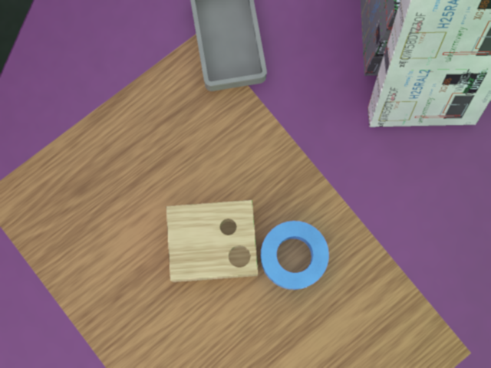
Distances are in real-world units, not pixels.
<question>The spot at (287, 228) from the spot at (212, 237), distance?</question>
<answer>6.6 cm.</answer>
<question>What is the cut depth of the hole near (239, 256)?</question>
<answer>1.5 cm.</answer>
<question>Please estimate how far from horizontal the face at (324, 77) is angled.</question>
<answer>0 degrees.</answer>
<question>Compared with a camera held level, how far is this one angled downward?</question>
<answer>80 degrees.</answer>
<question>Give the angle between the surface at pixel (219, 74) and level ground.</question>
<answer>0 degrees.</answer>
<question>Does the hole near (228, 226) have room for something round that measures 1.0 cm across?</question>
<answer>Yes.</answer>
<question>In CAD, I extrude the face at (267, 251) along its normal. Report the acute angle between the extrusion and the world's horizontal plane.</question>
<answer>90 degrees.</answer>
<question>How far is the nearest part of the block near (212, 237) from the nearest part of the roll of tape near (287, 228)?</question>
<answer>0.4 cm.</answer>
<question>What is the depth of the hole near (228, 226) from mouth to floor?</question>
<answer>1.9 cm.</answer>
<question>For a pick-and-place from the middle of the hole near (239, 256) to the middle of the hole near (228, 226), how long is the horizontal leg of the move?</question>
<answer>2.7 cm.</answer>
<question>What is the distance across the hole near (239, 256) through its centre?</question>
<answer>1.9 cm.</answer>
